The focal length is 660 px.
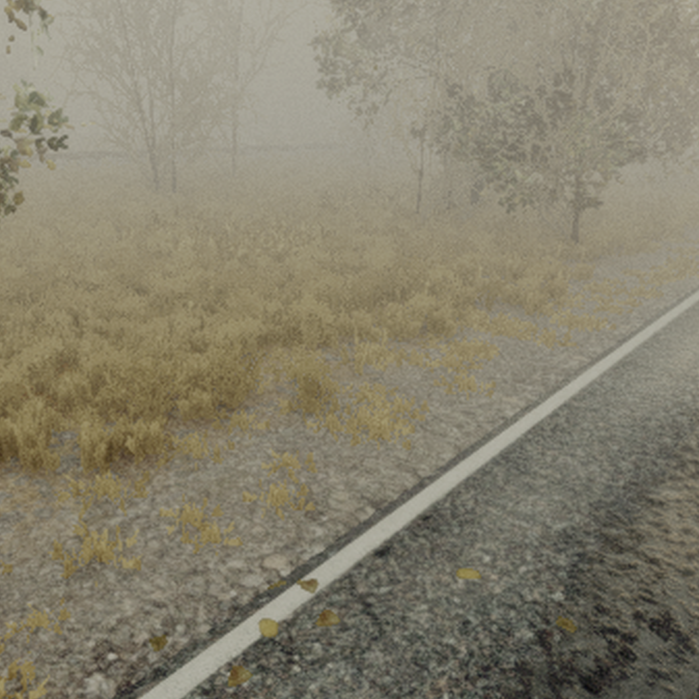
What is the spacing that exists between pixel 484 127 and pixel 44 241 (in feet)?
34.5

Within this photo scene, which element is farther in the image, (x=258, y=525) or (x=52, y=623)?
(x=258, y=525)

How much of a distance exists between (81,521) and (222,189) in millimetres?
21558

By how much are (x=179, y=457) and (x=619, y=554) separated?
140 inches

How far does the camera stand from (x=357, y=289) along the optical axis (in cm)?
1082

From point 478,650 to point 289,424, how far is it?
3.37 m

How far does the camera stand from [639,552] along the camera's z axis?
4807 millimetres

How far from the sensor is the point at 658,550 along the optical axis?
4.85 m

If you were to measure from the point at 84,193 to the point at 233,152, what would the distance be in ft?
25.9

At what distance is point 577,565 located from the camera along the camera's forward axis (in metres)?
4.61

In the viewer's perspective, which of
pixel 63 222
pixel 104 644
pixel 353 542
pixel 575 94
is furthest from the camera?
pixel 575 94

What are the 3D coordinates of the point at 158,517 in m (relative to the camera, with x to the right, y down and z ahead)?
(-1.50, 1.31, 4.97)

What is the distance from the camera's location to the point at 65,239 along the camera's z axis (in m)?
14.1

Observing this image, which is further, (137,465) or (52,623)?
(137,465)

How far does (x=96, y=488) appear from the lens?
16.6 feet

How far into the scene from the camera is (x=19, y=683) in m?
3.36

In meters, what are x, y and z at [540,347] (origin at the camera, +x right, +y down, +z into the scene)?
(2.55, -0.01, 9.71)

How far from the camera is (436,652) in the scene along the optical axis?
12.2ft

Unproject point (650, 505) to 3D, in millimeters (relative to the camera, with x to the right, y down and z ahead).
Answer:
(2234, 1198, 5436)

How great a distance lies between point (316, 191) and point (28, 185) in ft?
33.2

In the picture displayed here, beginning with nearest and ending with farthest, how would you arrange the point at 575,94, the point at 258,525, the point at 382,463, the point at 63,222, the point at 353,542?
1. the point at 353,542
2. the point at 258,525
3. the point at 382,463
4. the point at 63,222
5. the point at 575,94

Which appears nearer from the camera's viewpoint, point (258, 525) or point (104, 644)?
point (104, 644)

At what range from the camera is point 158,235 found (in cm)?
1340
